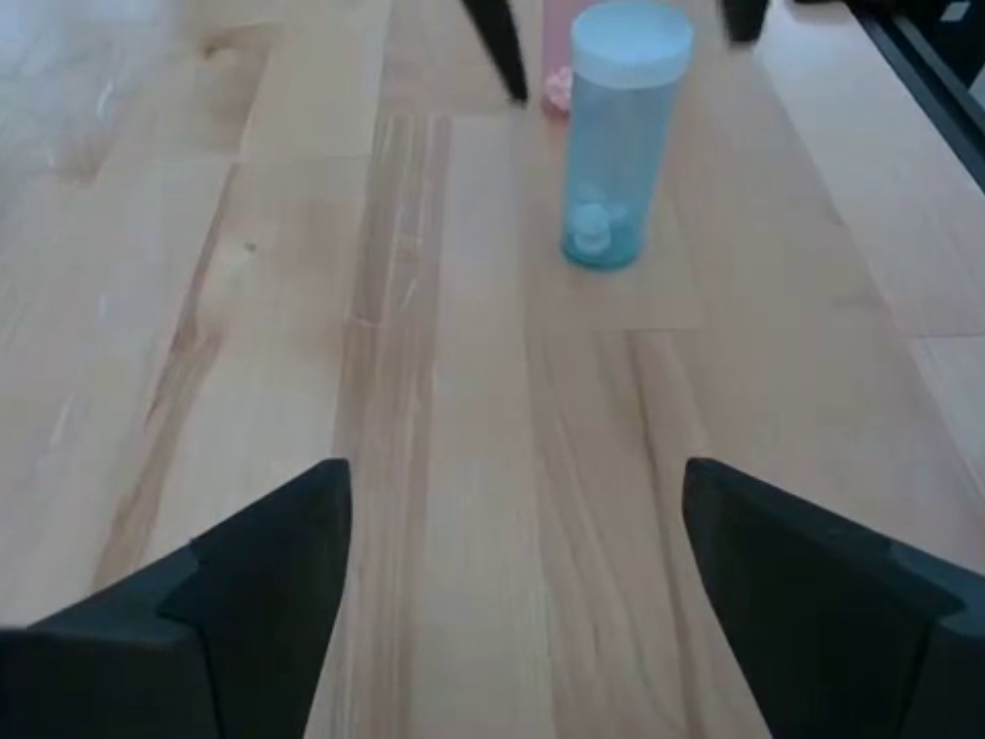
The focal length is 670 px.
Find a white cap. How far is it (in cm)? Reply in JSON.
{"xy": [631, 33], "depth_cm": 13.9}
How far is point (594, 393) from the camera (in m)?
0.16
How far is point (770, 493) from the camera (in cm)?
9.0
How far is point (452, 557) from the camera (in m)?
0.14
